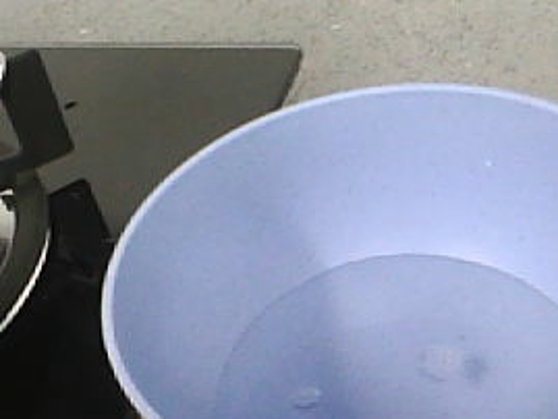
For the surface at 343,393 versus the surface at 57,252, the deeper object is the surface at 57,252.
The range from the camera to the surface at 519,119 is 11.6 inches.
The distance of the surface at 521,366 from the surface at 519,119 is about 2.8 inches.
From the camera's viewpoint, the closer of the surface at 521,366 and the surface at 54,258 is the surface at 521,366.
